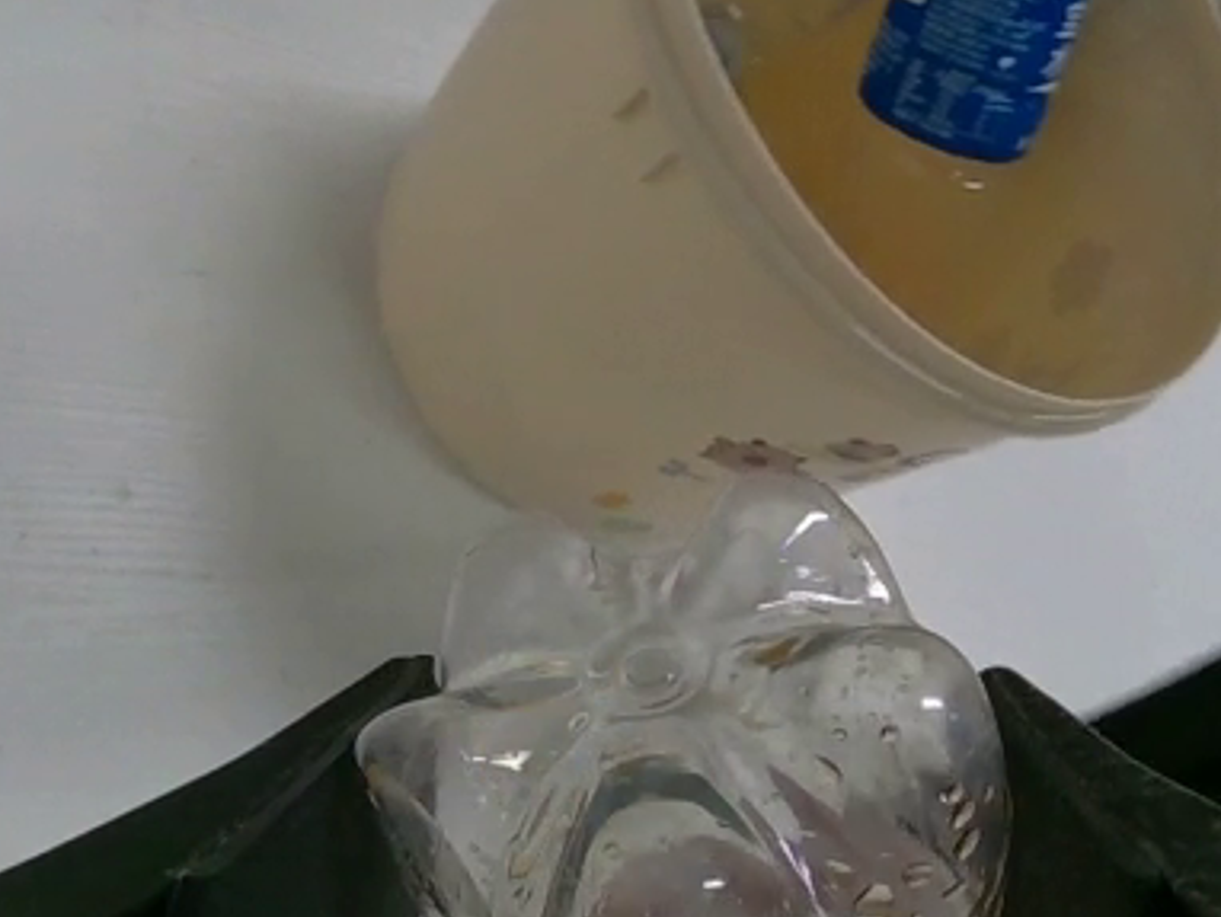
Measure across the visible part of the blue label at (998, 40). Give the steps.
True size ≈ 6.2 cm
Edge pixels: (894, 0), (1064, 66)
Apparent size = √((1064 - 894)² + (66 - 0)²) = 182 px
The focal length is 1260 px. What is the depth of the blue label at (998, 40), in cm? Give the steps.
Distance = focal length · true size / apparent size = 1260 · 6.2 / 182 = 42.9 cm
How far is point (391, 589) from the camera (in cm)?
46.4
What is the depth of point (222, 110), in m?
0.465
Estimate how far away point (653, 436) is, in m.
0.392
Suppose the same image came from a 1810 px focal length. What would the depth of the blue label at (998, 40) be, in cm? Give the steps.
Distance = focal length · true size / apparent size = 1810 · 6.2 / 182 = 61.7 cm
